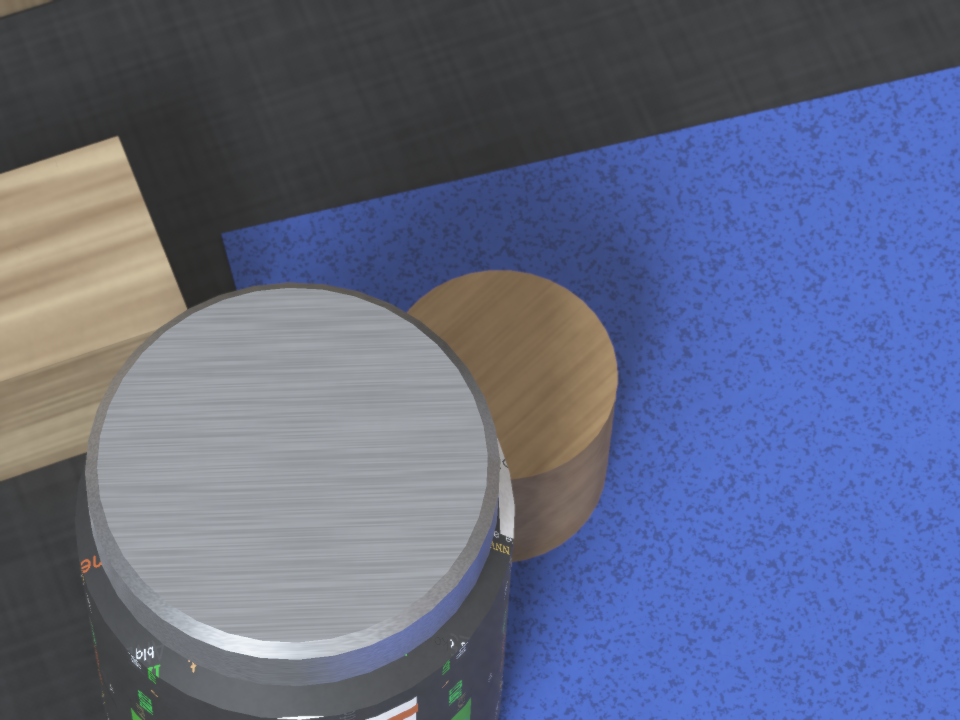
Ranking the point at (408,555) and the point at (543,550) by depth, the farther comes out as the point at (543,550).
Taking the jar at pixel (296,518) as the reference, the point at (336,279) is farther away by 5.1 in.
Relative to the camera, the point at (486,653) sits at a depth of 25.3 in.
From the camera's viewpoint, the farther of the point at (299,565) and the point at (33,47) is the point at (33,47).
The point at (486,653) and the jar at pixel (296,518) are 1.9 in apart.
The point at (281,561) sits 23.9 in from the camera.
